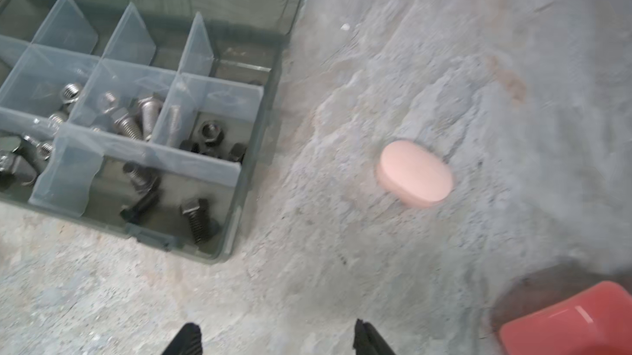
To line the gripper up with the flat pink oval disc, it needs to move 115 millimeters right.
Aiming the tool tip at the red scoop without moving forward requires 204 millimeters right and 94 millimeters down.
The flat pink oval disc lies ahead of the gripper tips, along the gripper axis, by 145 millimeters.
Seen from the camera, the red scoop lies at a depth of 190 millimeters.
